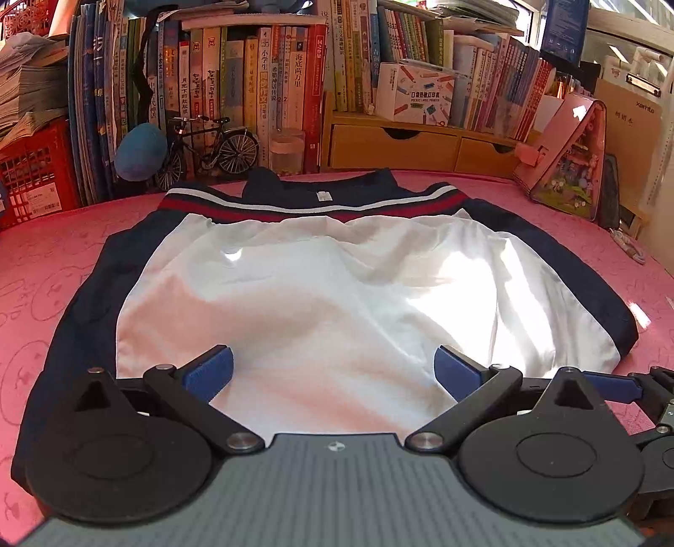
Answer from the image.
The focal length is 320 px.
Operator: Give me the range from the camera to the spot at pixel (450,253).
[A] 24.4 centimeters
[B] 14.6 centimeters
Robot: A
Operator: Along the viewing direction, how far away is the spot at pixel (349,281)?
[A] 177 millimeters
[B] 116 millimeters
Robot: A
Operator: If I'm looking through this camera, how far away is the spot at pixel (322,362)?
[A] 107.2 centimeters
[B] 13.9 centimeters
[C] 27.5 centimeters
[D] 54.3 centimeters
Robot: B
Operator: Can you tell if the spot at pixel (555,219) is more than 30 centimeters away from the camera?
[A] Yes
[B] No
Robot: A
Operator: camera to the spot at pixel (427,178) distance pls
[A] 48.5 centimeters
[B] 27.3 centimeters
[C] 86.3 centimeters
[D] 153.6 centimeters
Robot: A
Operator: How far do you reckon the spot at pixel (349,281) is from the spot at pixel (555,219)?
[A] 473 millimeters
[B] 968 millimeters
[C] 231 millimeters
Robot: A
